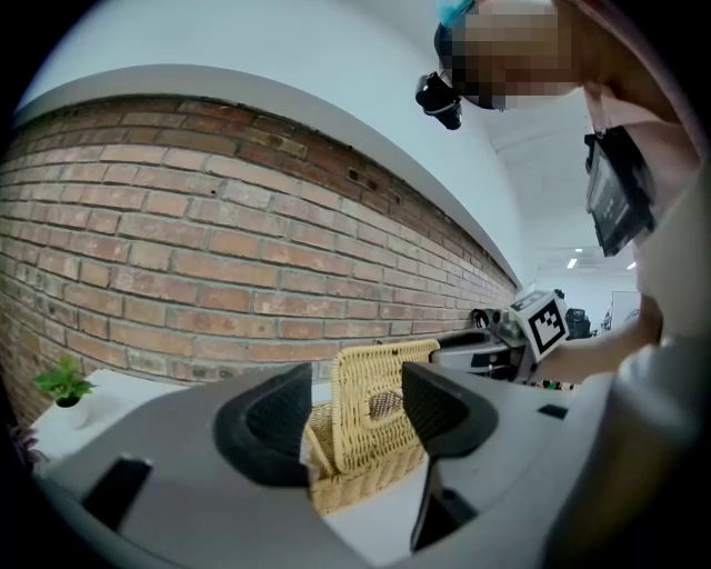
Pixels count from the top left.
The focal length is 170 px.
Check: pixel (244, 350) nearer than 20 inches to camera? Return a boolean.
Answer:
true
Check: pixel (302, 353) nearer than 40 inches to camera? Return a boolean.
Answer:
true
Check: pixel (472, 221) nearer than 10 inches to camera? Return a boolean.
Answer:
false
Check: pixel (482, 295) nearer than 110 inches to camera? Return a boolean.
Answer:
true
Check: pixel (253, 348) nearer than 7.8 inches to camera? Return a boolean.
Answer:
false
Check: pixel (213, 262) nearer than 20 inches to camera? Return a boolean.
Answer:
true
